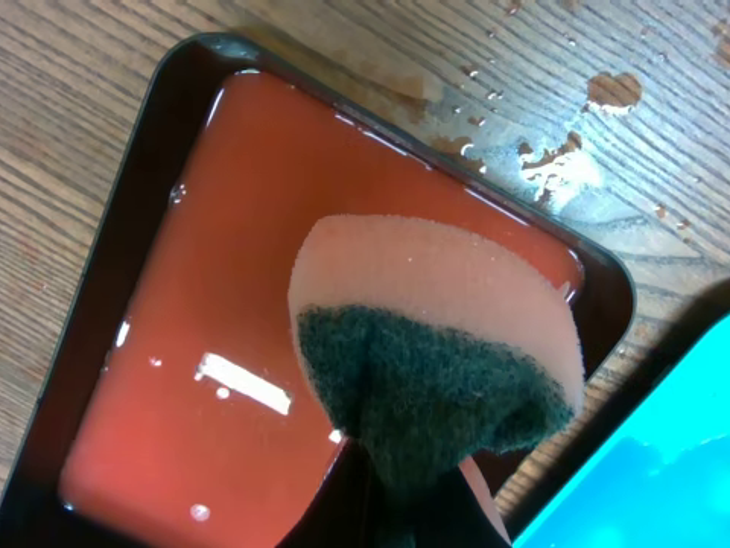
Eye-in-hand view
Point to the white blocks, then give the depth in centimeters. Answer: I can't see the white blocks here.
Which one is more in the foreground, the sponge at <437, 350> or pixel <659, 471>? Answer in a sentence. Answer: Looking at the sponge at <437, 350> and pixel <659, 471>, the camera sits closer to the sponge at <437, 350>.
what depth is the red tray at <195, 320> at
Answer in a sentence. Answer: The depth at the red tray at <195, 320> is 23.4 centimetres.
